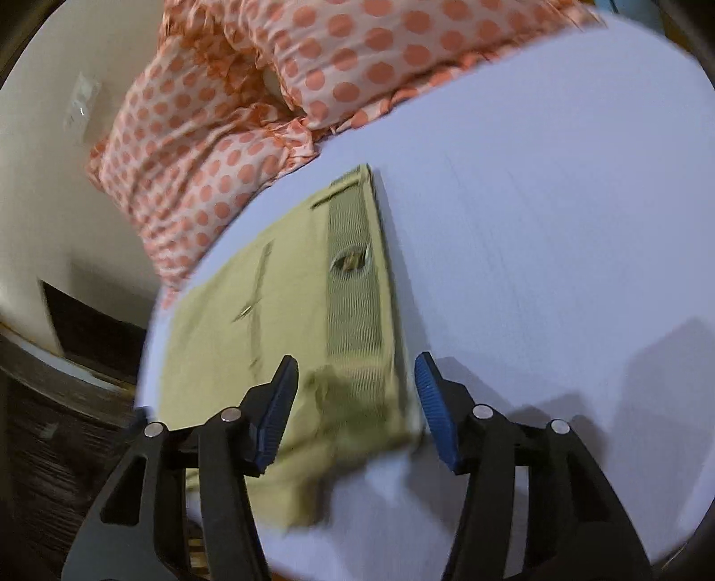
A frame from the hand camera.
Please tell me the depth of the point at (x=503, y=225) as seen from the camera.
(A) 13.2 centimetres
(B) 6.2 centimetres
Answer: (A) 13.2 centimetres
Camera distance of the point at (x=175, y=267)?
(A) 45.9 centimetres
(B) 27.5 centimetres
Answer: (A) 45.9 centimetres
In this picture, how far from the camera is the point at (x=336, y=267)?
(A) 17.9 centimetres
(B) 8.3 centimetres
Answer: (A) 17.9 centimetres
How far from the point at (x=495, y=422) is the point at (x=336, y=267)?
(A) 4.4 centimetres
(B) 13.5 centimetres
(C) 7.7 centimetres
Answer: (B) 13.5 centimetres
